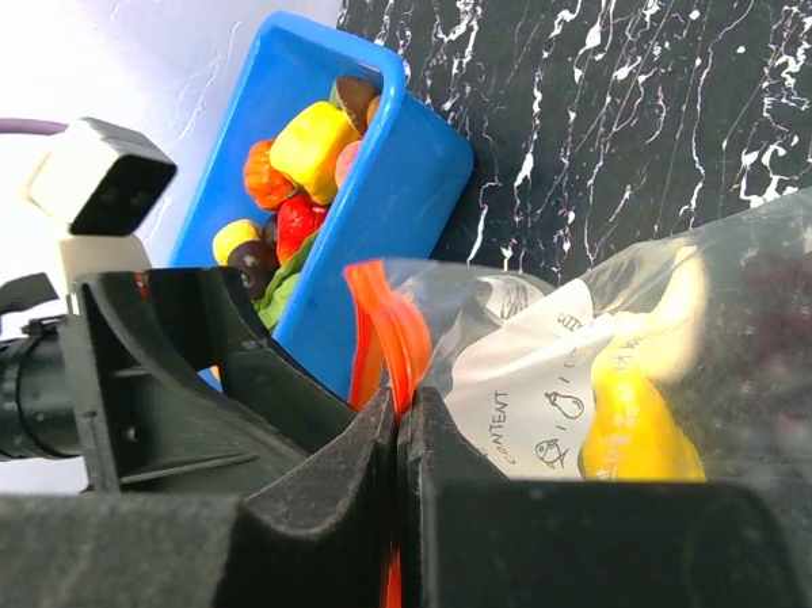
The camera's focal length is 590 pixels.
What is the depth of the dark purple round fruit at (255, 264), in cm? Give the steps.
True size ≈ 5.0 cm
Endpoints: (243, 244), (268, 284)
Apparent size = √((268 − 243)² + (284 − 244)²) = 47 px
Distance = focal length × true size ÷ apparent size = 590 × 5.0 ÷ 47 = 62.8 cm
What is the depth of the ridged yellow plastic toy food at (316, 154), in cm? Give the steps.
True size ≈ 7.7 cm
Endpoints: (294, 180), (346, 119)
Apparent size = √((346 − 294)² + (180 − 119)²) = 80 px
Distance = focal length × true size ÷ apparent size = 590 × 7.7 ÷ 80 = 56.8 cm
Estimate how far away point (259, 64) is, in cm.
61.9
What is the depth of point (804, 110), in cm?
32.8
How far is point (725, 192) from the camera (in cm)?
35.3
